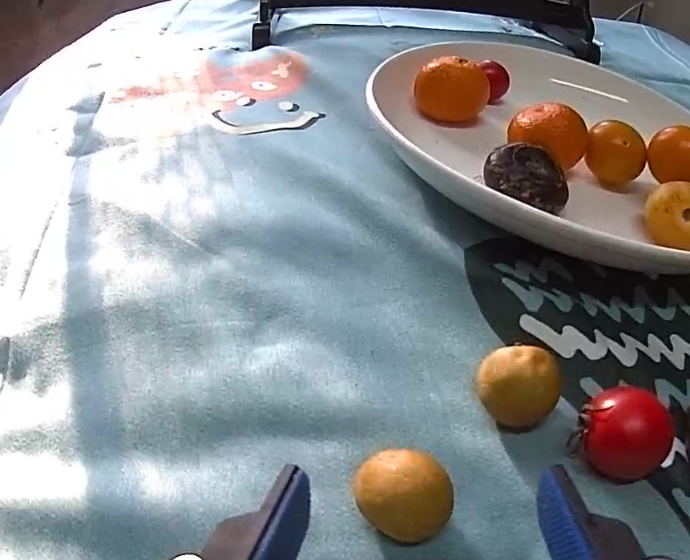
Q: Assess if the spot at pixel (x=448, y=171) is at a larger distance from the camera than the spot at pixel (x=615, y=471). Yes or no?
A: Yes
Q: Roughly how much farther back than the spot at pixel (x=123, y=348) is the spot at pixel (x=228, y=74) (cm)? Number only.
A: 18.2
Q: From the camera, how far is the spot at pixel (x=19, y=510) (cm)? Number only.
A: 12.6
Q: Tell me how far into the scene the spot at pixel (x=522, y=213) sits, measured from the camera. Answer in cm. Number only.
A: 18.3
Q: what is distance of the spot at pixel (x=89, y=21) to the camera
Answer in cm. Number only.
A: 95.7
Q: What is the distance between the spot at pixel (x=448, y=171) and the spot at pixel (x=228, y=74), measured point to point (cm)? Number only.
A: 23.9
